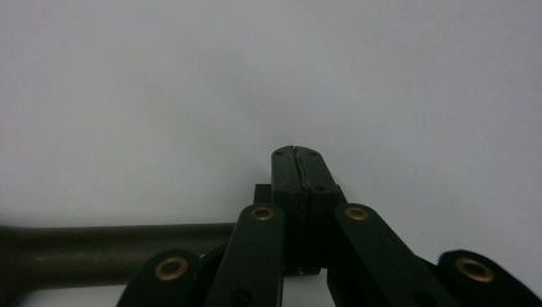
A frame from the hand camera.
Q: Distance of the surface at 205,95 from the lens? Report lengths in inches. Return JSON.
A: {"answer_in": 5.0}
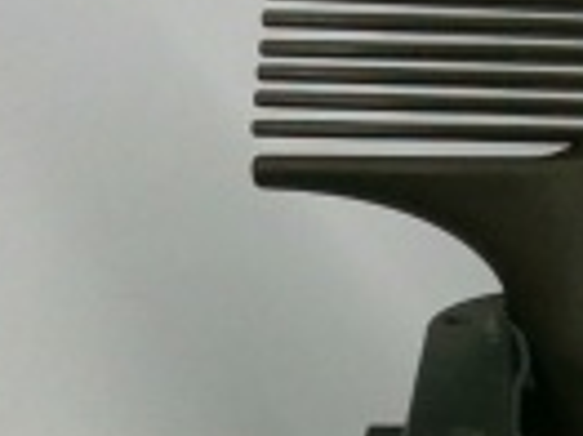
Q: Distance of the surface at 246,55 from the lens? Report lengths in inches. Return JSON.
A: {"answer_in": 9.2}
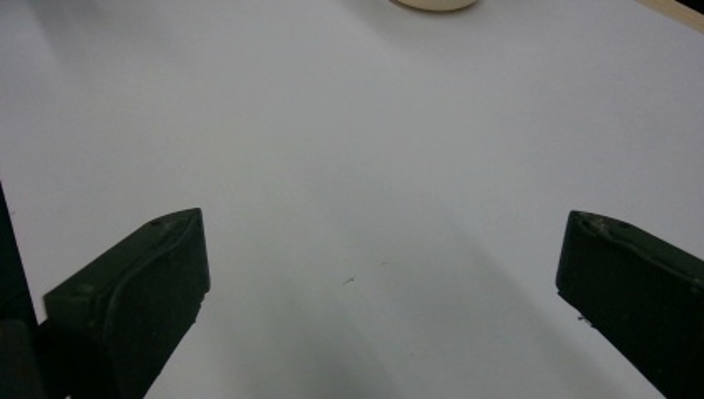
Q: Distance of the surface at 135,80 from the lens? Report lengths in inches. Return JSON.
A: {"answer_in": 9.2}
